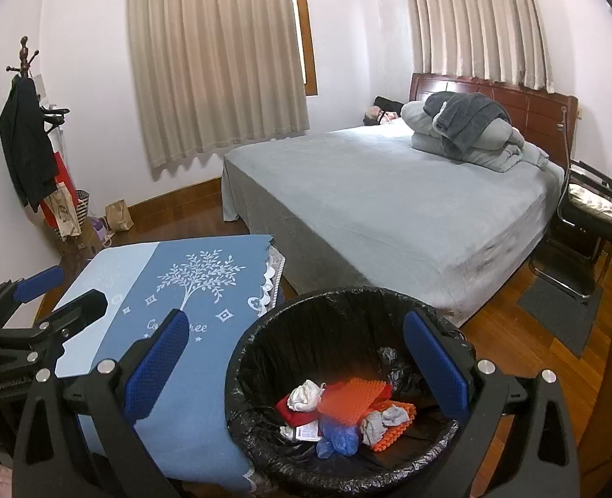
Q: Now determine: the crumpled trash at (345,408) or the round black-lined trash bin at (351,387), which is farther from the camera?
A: The round black-lined trash bin.
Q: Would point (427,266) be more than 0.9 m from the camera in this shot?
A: No.
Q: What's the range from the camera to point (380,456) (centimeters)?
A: Around 27.5 cm.
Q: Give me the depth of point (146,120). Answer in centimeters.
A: Around 167.7 cm.
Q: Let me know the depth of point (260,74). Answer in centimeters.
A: Around 192.0 cm.
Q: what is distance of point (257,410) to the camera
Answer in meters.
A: Around 0.292 m.
